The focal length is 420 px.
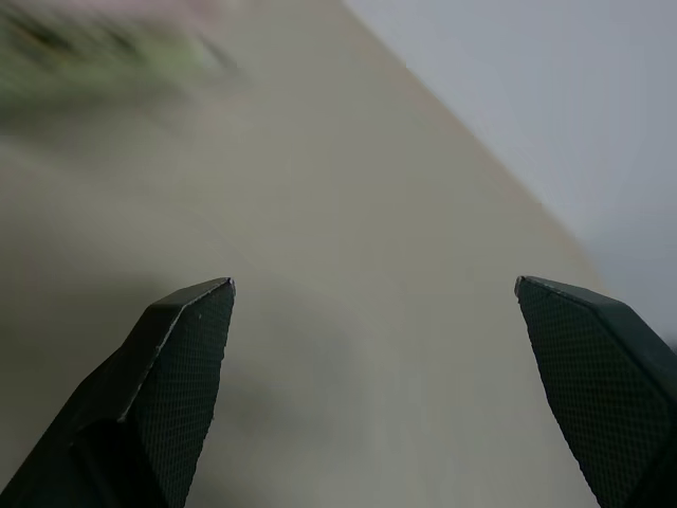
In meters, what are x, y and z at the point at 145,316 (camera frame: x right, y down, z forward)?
(-0.034, 0.011, 0.073)

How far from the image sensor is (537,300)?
93 mm

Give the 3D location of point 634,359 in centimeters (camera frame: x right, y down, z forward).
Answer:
(4.5, 1.6, 6.3)

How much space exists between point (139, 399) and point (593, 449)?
0.075 meters

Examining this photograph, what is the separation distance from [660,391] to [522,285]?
0.044 meters

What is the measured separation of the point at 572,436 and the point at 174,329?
7.5 cm

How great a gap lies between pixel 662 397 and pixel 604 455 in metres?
0.017

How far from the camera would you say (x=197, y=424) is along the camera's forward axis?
0.077 meters

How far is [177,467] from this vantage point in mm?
69

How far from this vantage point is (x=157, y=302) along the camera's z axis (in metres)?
0.078

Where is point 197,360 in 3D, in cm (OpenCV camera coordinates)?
(-2.7, 2.0, 7.9)

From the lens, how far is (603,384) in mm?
69

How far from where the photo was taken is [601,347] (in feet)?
0.231

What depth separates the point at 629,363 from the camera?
0.063 m

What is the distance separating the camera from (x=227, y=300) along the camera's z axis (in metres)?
0.100

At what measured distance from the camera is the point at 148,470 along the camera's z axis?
61mm
